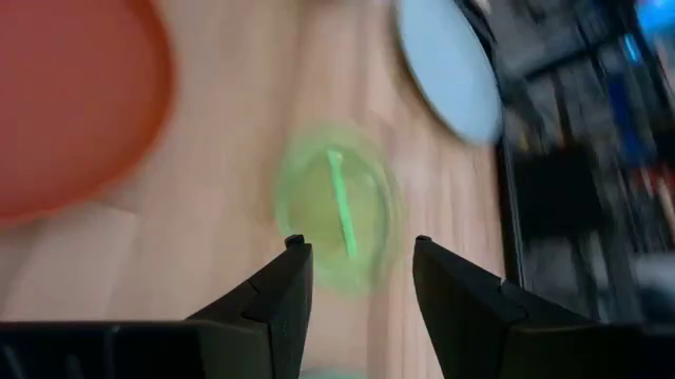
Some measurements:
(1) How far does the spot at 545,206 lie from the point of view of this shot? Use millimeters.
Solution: 2306 mm.
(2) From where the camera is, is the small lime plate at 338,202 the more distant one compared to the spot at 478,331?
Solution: Yes.
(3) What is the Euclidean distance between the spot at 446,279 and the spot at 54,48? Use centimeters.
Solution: 24.1 cm.
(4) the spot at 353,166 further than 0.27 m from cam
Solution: Yes.
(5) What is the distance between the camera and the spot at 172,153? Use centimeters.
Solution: 23.3 cm.
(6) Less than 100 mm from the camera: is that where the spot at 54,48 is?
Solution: No.
